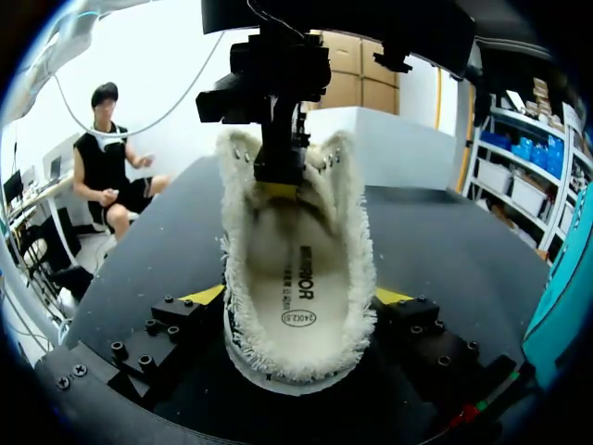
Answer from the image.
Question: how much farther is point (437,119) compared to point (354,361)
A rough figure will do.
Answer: Depth difference is 951 millimeters.

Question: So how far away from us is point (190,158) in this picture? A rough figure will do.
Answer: Approximately 1382 millimeters.

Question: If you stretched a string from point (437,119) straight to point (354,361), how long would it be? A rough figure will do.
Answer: ~1593 millimeters

